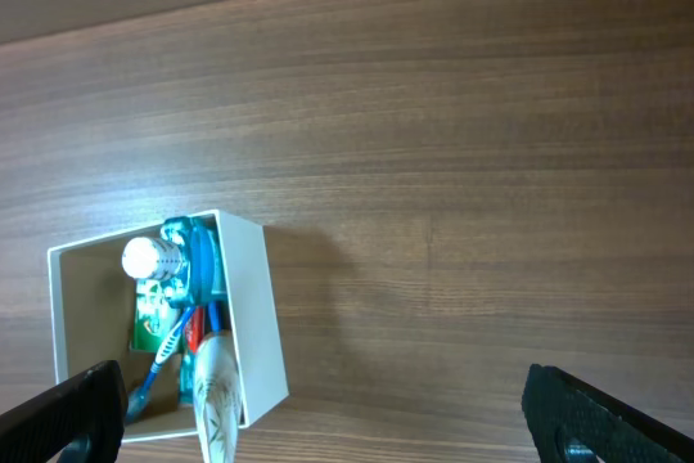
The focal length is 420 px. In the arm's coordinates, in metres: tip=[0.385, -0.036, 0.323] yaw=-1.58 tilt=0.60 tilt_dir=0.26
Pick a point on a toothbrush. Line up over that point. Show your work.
Toothbrush: pixel (138, 398)
Spot straight below the gripper: (395, 312)
Error right in the picture ≈ -0.277 m
Error up in the picture ≈ -0.097 m
Picture right, in the arm's axes = (cos(yaw), sin(yaw)) = (cos(-1.58), sin(-1.58)) = (-0.009, -1.000)
Picture up, in the arm's axes = (-sin(yaw), cos(yaw)) = (1.000, -0.009)
Move = error right × picture right + error up × picture up = -0.277 × (-0.009, -1.000) + (-0.097) × (1.000, -0.009) = (-0.095, 0.278) m
Goal = tip + move = (0.385, -0.036) + (-0.095, 0.278) = (0.290, 0.242) m
Length of the move = √((-0.095)² + 0.278²) = 0.294 m
Already lined up (within 0.02 m)? 0.294 ≥ 0.02, so no
